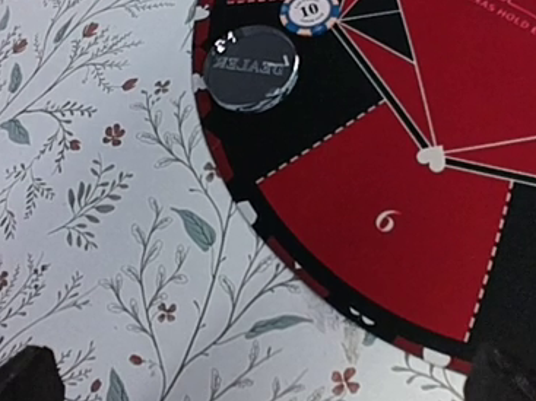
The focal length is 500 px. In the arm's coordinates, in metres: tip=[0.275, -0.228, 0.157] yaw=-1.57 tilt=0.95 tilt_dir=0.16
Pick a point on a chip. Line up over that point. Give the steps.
Chip: pixel (310, 13)
Going straight down, the gripper lands at: (332, 373)
Gap right in the picture ≈ -0.002 m
Gap up in the picture ≈ 0.219 m
Picture right, in the arm's axes = (cos(yaw), sin(yaw)) = (cos(-1.57), sin(-1.57)) = (0.001, -1.000)
Picture up, in the arm's axes = (-sin(yaw), cos(yaw)) = (1.000, 0.001)
Move = gap right · picture right + gap up · picture up = -0.002 · (0.001, -1.000) + 0.219 · (1.000, 0.001) = (0.219, 0.002) m
New position = tip + move = (0.275, -0.228) + (0.219, 0.002) = (0.494, -0.226) m
Distance to move = √(0.219² + 0.002²) = 0.219 m
Lined up already (within 0.02 m)? 0.219 ≥ 0.02, so no
